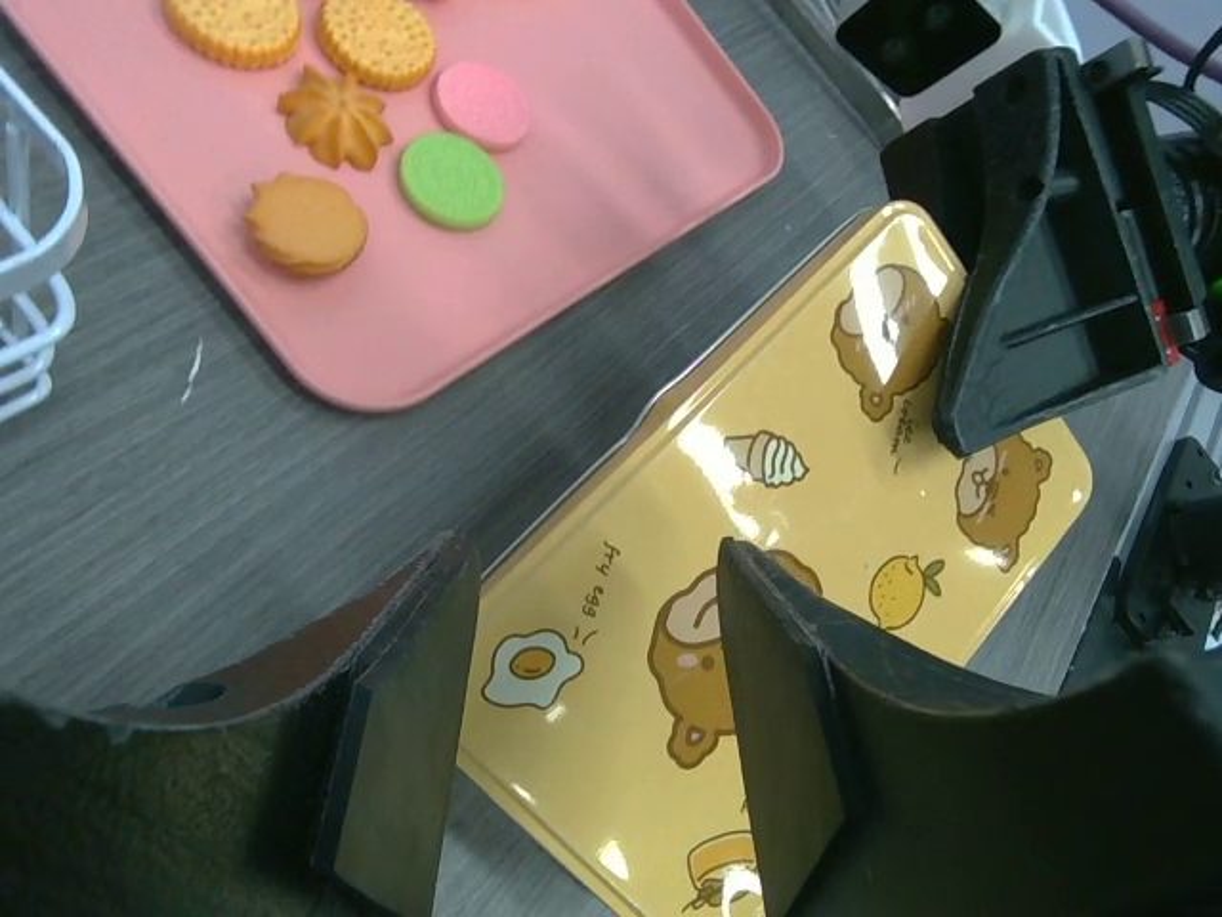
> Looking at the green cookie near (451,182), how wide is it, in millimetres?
44 mm.
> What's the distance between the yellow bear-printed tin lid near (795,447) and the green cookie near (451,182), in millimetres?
198 mm.
